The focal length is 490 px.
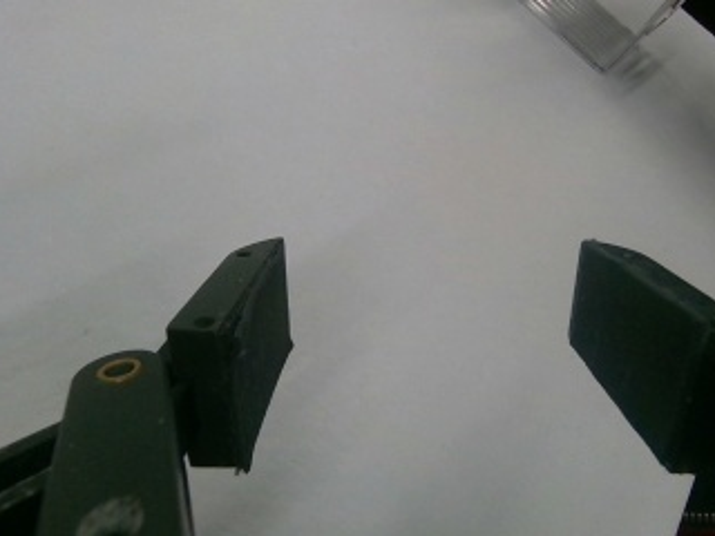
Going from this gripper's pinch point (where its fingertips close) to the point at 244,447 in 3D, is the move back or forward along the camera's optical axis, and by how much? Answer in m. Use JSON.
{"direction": "back", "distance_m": 0.033}

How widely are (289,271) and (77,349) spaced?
0.068 meters

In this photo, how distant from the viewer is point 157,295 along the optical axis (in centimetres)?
15.4

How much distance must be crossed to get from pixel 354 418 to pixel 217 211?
87 millimetres

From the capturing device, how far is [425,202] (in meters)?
0.214

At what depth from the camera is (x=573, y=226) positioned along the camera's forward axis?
0.793ft

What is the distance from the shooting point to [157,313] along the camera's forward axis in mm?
152

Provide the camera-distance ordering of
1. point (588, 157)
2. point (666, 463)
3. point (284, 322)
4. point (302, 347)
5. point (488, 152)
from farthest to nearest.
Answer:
point (588, 157) → point (488, 152) → point (302, 347) → point (284, 322) → point (666, 463)

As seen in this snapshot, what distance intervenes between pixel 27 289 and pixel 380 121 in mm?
155

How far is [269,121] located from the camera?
204 mm

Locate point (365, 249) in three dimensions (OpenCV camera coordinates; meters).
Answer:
(0.003, -0.007, 0.190)

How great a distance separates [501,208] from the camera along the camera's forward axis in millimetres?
230

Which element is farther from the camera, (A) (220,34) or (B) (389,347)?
(A) (220,34)

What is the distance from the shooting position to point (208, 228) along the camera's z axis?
171 mm

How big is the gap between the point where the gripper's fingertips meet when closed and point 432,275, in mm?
86

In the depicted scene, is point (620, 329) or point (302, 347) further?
point (302, 347)

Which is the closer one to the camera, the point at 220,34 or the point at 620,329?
the point at 620,329

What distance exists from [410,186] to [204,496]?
0.144 m

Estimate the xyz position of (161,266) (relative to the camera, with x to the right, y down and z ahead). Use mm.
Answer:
(-63, 0, 159)

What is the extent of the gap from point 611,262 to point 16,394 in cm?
14.7

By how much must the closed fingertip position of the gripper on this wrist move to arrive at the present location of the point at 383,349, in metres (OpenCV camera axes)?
(-0.006, 0.027, 0.061)

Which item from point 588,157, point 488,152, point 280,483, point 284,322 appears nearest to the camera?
point 284,322

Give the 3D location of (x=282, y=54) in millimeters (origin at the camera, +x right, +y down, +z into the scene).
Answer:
(-35, -99, 227)

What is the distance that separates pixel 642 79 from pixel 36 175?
385mm

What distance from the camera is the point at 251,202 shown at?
0.599ft

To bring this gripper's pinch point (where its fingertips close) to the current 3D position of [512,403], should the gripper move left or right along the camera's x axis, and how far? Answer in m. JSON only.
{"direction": "right", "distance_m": 0.043}

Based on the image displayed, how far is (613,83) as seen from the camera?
33.0 centimetres
